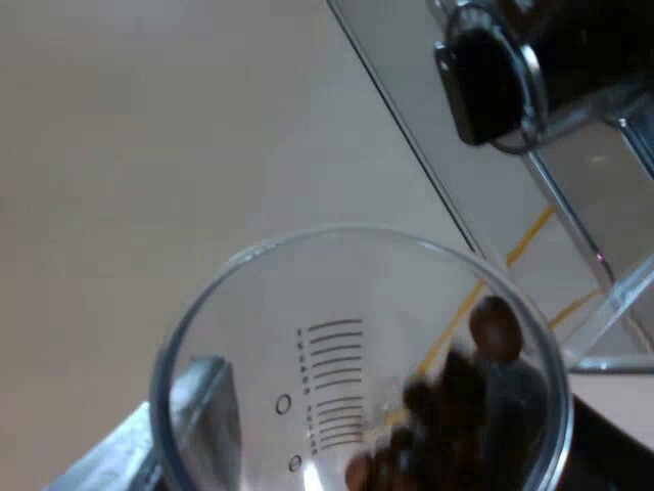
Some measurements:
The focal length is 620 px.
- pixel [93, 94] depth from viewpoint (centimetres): 41.5
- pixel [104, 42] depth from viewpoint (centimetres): 41.7
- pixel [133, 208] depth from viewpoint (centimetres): 43.1
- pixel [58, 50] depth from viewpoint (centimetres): 40.4
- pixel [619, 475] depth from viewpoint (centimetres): 7.2
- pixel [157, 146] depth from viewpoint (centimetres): 43.7
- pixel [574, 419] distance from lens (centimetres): 8.7
